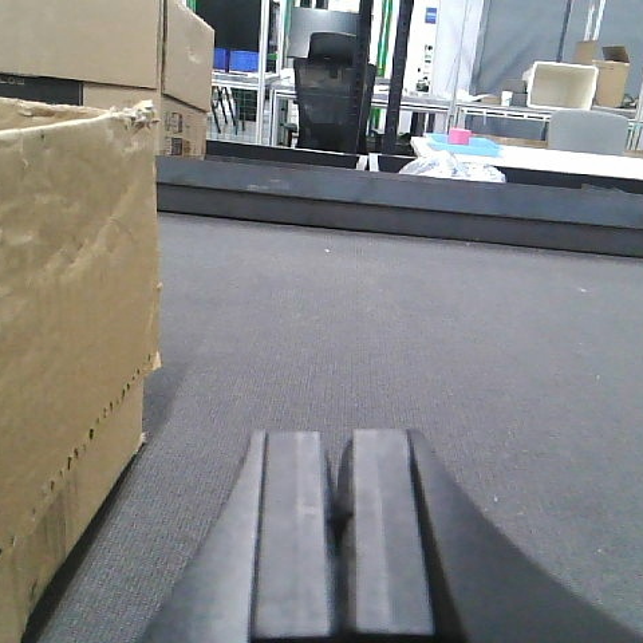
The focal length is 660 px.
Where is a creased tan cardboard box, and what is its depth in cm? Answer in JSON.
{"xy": [32, 257], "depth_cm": 23.0}
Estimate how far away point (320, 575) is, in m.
0.078
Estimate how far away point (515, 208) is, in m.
1.004
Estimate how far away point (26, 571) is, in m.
0.273
